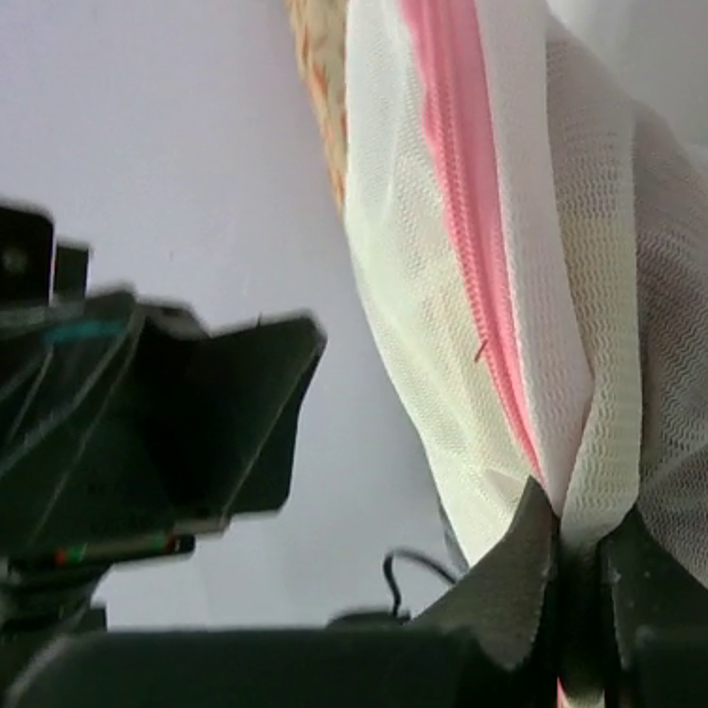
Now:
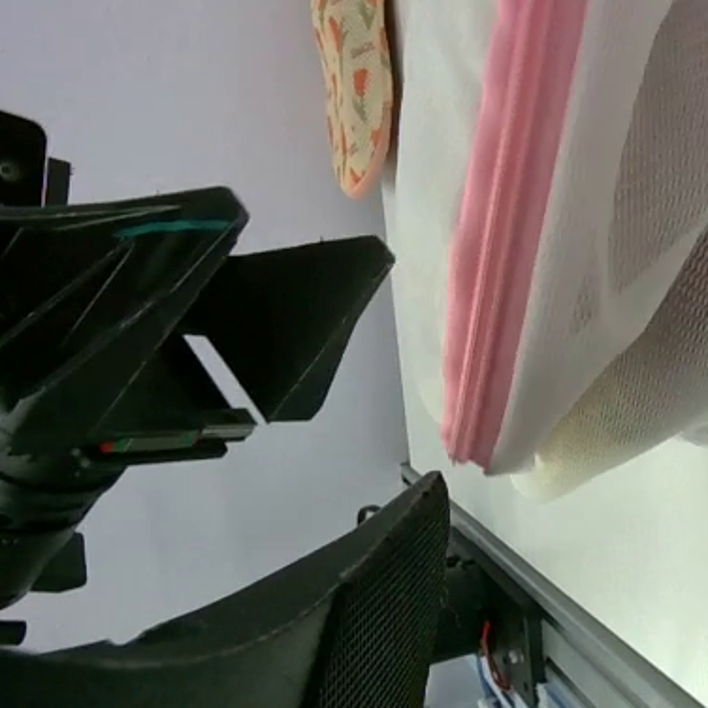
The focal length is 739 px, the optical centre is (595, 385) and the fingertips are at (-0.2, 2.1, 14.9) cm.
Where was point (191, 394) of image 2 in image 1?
[167, 487]
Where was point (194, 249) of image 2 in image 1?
[94, 358]
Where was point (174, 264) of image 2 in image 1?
[79, 374]
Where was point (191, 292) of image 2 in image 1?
[97, 402]
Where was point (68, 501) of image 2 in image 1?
[46, 600]
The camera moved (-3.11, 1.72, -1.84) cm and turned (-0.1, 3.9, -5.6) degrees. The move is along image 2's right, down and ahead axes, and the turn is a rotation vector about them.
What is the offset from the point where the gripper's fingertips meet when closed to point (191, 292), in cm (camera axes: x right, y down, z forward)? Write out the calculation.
In image 1: (97, 402)
Lens distortion: small
Corrected for the turn = (97, 402) rotated by (0.1, -3.9, 5.6) degrees = (21, 348)
Parallax in x = 21 - 191 = -170 px
Pixels from centre = 21 - 595 = -574 px
Depth = (focal length * move right - pixels from centre * move ahead) / parallax = (739 * (-3.11) - (-574) * (-1.84)) / (-170) = (-2298.29 - 1056.16) / (-170) = -3354.45 / (-170) = 19.7 cm
Right of the camera = (x - centre x) * depth / focal length = (191 - 595) * 19.7 / 739 = -10.8 cm
Down from the camera = (y - centre y) * depth / focal length = (292 - 385) * 19.7 / 739 = -2.5 cm
From the fingertips = (right, down, depth) - fingertips = (-10.8, -2.5, 19.7) - (-0.2, 2.1, 14.9) = (-10.6, -4.6, 4.8) cm
Between the fingers? no
